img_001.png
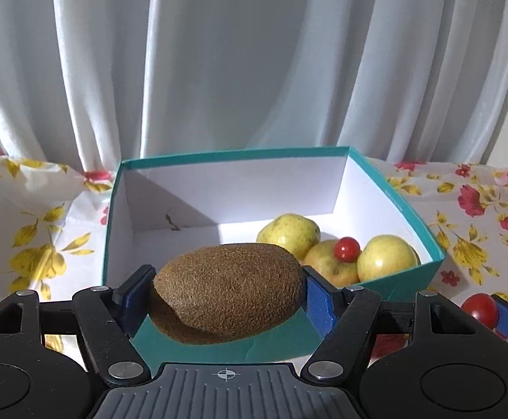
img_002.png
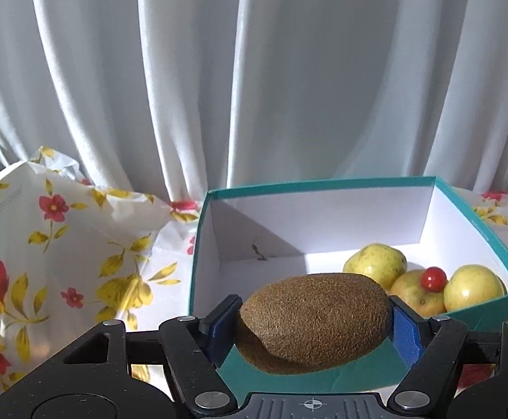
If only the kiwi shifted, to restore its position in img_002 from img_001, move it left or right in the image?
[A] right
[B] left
[A]
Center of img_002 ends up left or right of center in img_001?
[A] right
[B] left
[B]
